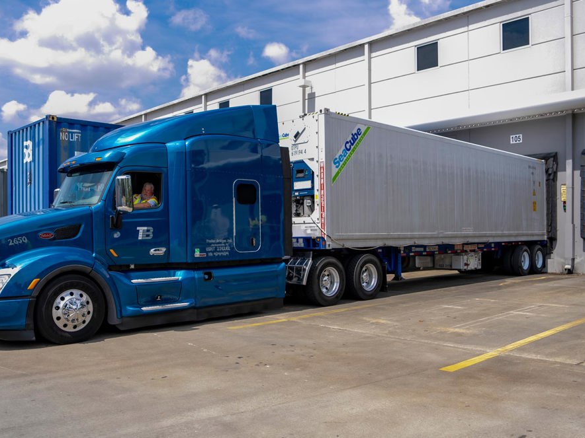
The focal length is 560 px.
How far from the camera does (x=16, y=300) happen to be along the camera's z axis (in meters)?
7.11

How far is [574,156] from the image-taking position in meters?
18.5

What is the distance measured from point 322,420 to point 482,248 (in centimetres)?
1264

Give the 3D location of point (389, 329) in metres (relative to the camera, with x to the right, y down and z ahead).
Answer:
(1.46, 1.66, 8.35)

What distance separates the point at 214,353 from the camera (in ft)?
22.5

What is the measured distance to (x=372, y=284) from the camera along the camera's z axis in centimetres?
1203

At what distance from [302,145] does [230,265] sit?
306 cm

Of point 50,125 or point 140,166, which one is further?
point 50,125

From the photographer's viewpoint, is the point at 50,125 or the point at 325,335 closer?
the point at 325,335

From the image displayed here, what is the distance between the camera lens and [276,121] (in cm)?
1022

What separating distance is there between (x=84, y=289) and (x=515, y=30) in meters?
17.0

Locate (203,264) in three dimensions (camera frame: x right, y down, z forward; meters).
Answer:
(-1.44, 0.74, 9.03)

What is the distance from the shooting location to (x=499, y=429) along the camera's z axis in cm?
415

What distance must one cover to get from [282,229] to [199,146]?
2.25 metres

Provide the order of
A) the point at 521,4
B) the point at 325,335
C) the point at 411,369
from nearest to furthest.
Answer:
the point at 411,369 < the point at 325,335 < the point at 521,4

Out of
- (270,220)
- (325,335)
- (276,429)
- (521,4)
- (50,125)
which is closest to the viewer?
(276,429)

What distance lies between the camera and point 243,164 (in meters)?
9.51

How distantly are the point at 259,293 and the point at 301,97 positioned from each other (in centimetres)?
1673

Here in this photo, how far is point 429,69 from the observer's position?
20.8 meters

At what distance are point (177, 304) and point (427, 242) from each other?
6947mm

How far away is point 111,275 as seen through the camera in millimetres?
7951

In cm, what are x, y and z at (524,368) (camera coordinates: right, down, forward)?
(251, 162, 596)

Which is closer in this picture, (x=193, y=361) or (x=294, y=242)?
(x=193, y=361)
